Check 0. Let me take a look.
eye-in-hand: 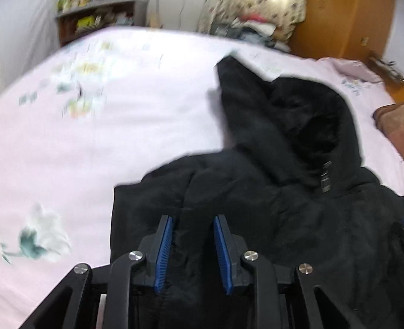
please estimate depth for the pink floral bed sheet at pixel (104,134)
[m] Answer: 0.21
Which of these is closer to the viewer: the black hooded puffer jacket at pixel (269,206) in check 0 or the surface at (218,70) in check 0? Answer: black hooded puffer jacket at pixel (269,206) in check 0
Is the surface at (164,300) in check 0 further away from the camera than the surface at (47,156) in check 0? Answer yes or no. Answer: No
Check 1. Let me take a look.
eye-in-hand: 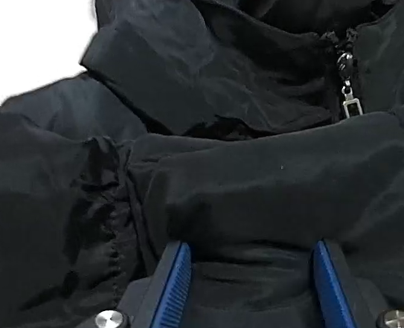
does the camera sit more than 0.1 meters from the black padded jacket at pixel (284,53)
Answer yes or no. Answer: Yes
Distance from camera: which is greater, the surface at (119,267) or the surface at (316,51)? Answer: surface at (316,51)
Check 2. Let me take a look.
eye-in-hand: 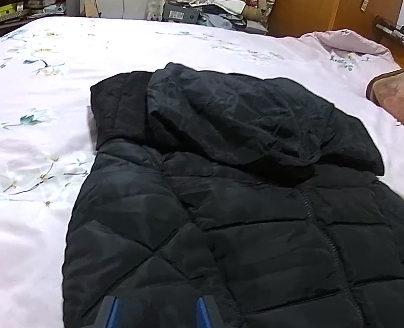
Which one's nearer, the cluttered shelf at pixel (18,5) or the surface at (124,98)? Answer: surface at (124,98)
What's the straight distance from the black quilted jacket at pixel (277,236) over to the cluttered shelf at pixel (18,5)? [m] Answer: 1.94
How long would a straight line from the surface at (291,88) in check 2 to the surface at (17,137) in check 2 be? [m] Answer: 0.44
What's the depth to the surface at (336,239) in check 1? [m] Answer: 0.11
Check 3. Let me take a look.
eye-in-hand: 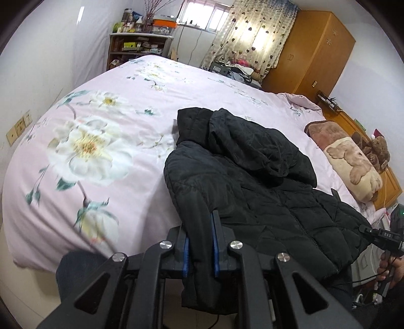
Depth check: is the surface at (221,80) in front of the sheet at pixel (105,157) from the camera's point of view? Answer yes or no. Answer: No
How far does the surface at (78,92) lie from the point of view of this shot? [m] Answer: 0.34
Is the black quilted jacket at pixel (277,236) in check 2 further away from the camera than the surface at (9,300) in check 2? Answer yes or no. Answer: Yes
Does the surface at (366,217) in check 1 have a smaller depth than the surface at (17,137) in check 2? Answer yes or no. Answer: Yes
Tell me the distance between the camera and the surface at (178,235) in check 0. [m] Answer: 0.11
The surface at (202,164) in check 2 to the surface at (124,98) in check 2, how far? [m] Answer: 0.15
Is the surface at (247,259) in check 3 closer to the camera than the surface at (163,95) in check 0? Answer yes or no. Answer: Yes
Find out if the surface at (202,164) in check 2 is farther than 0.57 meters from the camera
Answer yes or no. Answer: No
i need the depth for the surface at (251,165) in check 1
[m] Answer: 0.12
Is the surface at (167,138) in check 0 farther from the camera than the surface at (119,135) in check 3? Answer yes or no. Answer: No
